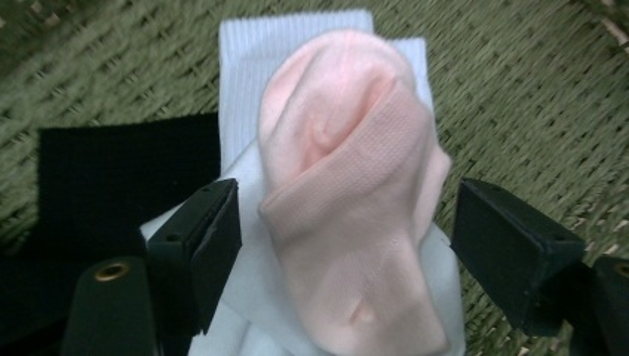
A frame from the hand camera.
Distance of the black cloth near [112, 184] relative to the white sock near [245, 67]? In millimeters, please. 76 millimeters
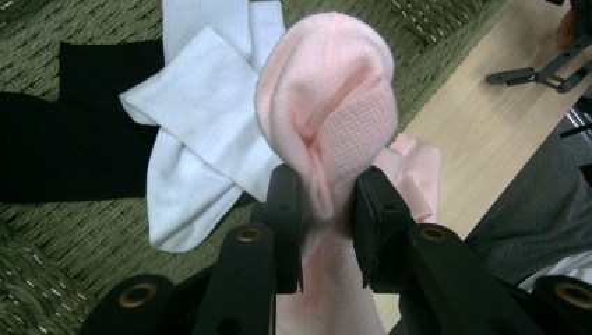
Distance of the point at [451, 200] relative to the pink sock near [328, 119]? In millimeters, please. 286 millimeters
